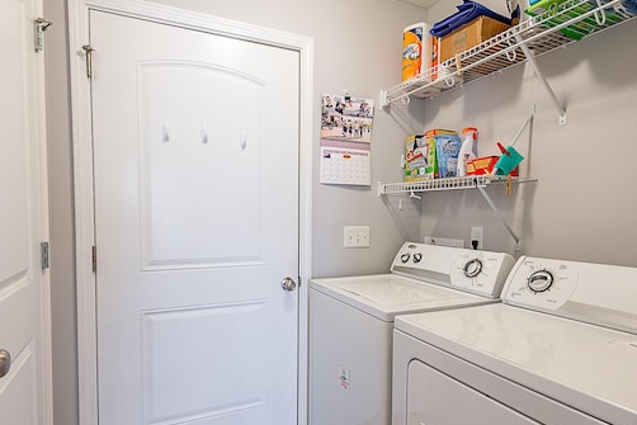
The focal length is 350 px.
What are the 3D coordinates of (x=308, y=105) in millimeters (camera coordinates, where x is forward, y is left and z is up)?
(1915, 55, 558)

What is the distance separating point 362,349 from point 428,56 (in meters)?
1.50

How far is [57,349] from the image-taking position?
4.61 feet

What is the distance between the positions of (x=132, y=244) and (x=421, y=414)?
1344 millimetres

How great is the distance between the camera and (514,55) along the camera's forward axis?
61.5 inches

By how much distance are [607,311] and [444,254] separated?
0.74 m

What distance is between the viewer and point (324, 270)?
6.44 ft

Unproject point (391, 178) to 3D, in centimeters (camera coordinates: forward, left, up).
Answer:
(215, -43, 20)

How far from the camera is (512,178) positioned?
1558 mm

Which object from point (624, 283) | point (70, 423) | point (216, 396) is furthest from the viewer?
point (216, 396)

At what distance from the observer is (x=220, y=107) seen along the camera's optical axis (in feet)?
5.68

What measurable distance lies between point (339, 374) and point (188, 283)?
2.70ft

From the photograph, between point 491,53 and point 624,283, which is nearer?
point 624,283

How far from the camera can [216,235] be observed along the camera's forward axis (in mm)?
1719

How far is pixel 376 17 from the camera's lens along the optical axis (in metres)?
2.12

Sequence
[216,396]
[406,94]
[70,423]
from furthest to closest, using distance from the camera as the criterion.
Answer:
[406,94]
[216,396]
[70,423]

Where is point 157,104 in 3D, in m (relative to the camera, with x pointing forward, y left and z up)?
(1.61, 0.73, 0.48)

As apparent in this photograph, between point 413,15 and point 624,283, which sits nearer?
point 624,283

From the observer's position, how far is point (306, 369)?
189cm

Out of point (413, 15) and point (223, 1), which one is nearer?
point (223, 1)

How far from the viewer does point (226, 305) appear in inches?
68.4

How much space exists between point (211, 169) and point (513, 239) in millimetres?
1451

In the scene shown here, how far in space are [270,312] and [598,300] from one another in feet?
4.47
